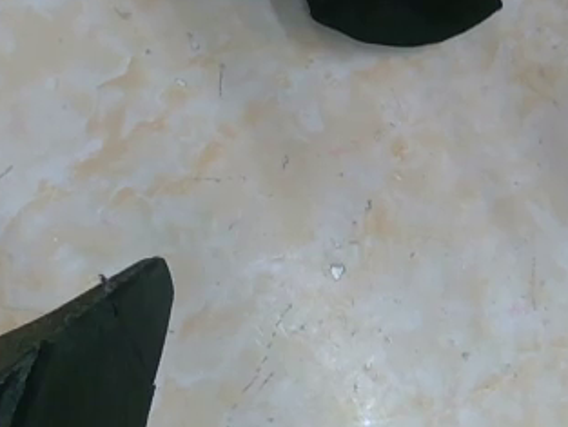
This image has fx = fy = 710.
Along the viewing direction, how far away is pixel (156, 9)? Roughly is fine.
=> About 39cm.
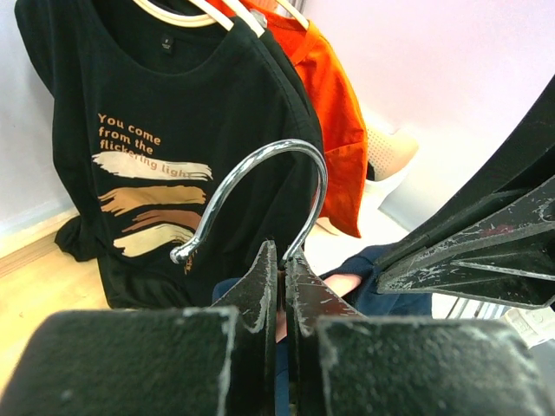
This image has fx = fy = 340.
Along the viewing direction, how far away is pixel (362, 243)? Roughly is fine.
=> About 82cm.
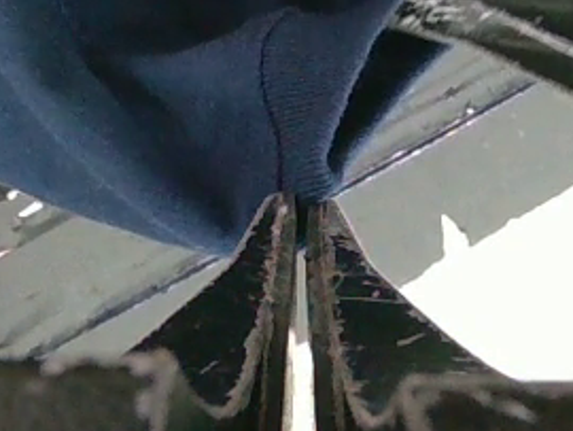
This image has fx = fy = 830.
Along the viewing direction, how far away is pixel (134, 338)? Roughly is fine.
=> About 33cm.
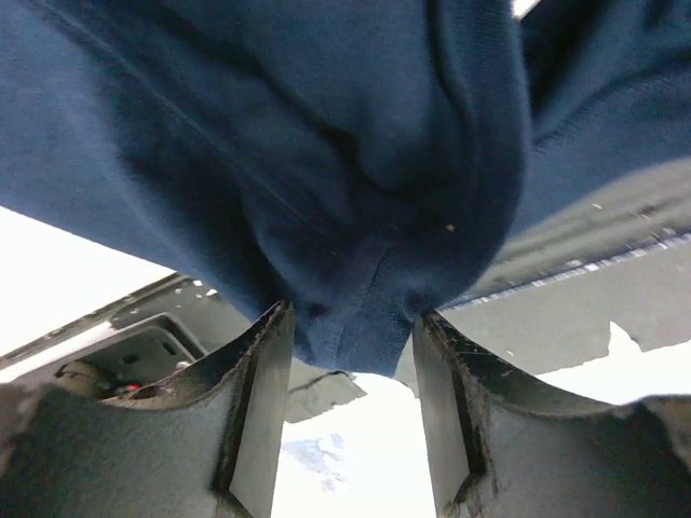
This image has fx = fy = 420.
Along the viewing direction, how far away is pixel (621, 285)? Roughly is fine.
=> About 17cm.
